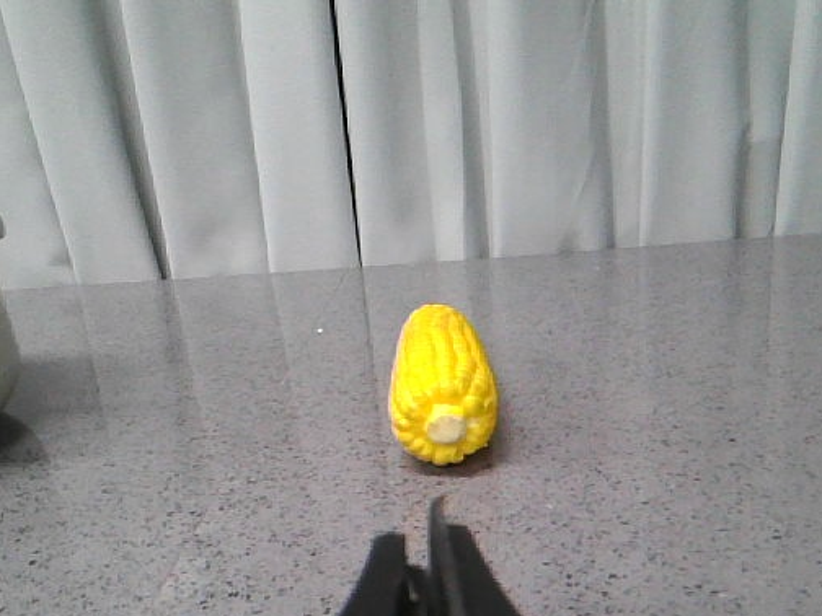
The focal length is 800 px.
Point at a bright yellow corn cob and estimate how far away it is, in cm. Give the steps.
Location: (441, 391)
Edge pixels: (392, 384), (494, 384)
Span in the image = 494 - 392 = 102 px
True span ≈ 4.9 cm
Distance from the camera = focal length · true span / span in the image = 800 · 4.9 / 102 = 38.4 cm
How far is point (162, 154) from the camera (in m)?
0.751
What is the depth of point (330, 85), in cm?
72.0
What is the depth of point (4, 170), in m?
0.765
